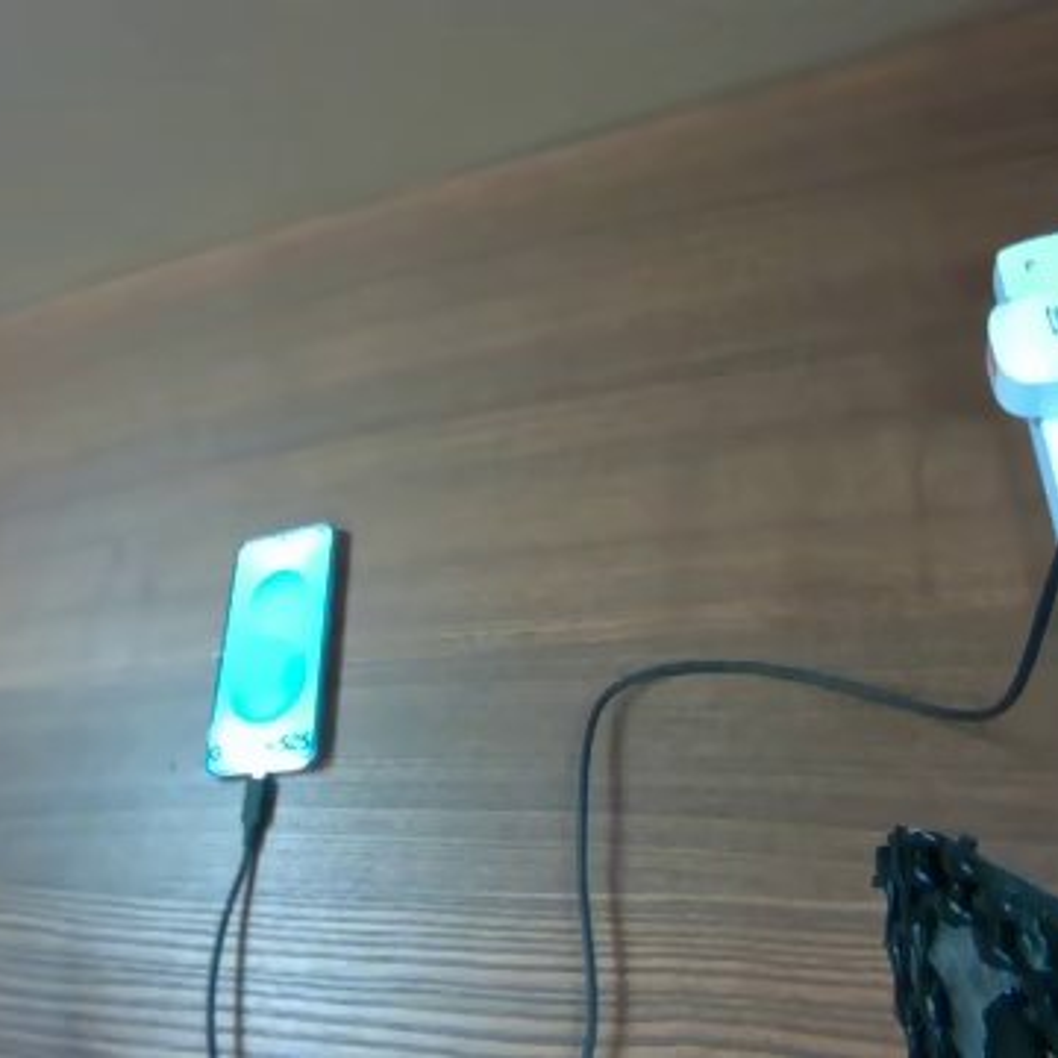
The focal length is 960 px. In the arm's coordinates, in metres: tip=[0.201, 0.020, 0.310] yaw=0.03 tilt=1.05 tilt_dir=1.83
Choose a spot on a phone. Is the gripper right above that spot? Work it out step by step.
Phone: at (268, 739)
Going straight down, the gripper lands: below the image
Gap right in the image ≈ -0.219 m
Gap up in the image ≈ 0.155 m
Image right, in the arm's axes = (cos(yaw), sin(yaw)) = (cos(0.03), sin(0.03)) = (1.000, 0.030)
Image up, in the arm's axes = (-sin(yaw), cos(yaw)) = (-0.030, 1.000)
Move = gap right * image right + gap up * image up = -0.219 * (1.000, 0.030) + 0.155 * (-0.030, 1.000) = (-0.224, 0.148) m
New position = tip + move = (0.201, 0.020) + (-0.224, 0.148) = (-0.023, 0.168) m
Distance to move = sqrt((-0.224)^2 + 0.148^2) = 0.268 m
Lined up (within 0.02 m)? 0.268 >= 0.02, so no
